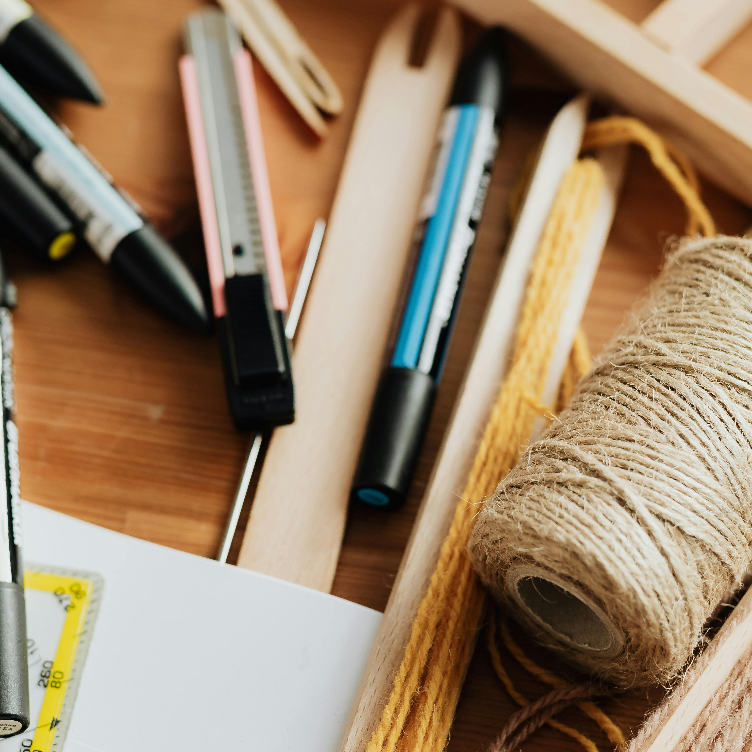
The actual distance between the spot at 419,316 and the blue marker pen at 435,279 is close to 0.5 inches.
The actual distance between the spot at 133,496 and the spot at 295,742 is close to 3.3 inches.
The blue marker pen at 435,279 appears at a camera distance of 16.3 inches.
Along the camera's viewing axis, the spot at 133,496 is 15.8 inches out.
